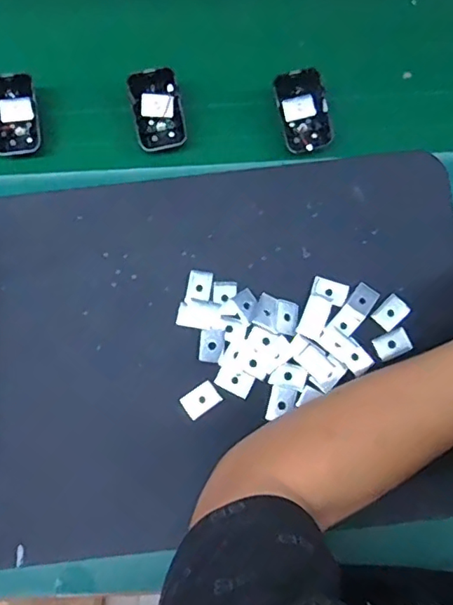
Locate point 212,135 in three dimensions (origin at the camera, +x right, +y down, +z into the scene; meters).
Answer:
(-0.013, -0.155, 0.497)

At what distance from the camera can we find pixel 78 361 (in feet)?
1.47

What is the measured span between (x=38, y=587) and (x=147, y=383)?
169 mm

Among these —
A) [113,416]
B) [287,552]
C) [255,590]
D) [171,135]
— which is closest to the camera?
[255,590]

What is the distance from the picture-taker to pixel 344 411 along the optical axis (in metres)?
0.34

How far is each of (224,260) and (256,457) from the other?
18.3 cm

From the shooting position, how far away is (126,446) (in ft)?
1.44

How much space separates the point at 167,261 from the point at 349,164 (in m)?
0.18

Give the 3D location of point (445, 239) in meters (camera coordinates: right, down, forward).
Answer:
(0.187, -0.054, 0.464)

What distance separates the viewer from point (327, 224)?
46.8 cm

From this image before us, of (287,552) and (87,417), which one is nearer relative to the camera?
(287,552)

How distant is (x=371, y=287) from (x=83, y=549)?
308 mm

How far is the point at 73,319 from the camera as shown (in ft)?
1.49

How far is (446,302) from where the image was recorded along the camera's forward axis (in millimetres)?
449

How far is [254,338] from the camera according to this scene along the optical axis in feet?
1.46

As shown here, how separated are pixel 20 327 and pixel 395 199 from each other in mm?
340

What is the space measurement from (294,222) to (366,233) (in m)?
0.06

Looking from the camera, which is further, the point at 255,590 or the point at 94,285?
the point at 94,285

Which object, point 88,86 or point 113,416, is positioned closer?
point 113,416

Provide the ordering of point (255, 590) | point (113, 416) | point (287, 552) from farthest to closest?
point (113, 416) > point (287, 552) > point (255, 590)

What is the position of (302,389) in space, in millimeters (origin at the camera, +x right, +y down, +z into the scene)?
(61, 69, 435)

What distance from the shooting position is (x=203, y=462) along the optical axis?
0.43 metres

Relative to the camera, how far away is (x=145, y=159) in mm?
476
